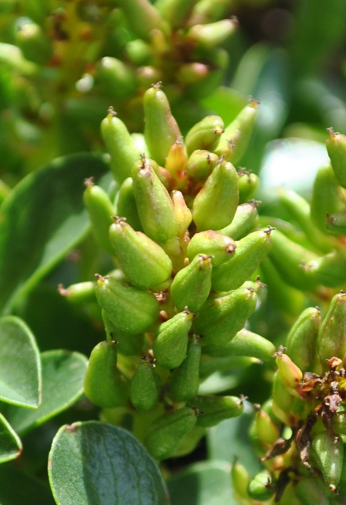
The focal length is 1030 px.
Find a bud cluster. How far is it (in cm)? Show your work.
Position in the image: (174, 275)
Endpoints: (159, 86), (162, 457)
Span in pixels = √((162 - 159)² + (457 - 86)²) = 371 px
Real span ≈ 2.2 cm
Depth = focal length × real span / span in pixels = 1030 × 2.2 / 371 = 6.1 cm
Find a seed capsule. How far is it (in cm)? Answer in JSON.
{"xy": [154, 204], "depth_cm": 6.0}
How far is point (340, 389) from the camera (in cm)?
6.0
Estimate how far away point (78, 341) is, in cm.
7.7
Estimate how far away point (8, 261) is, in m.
0.077
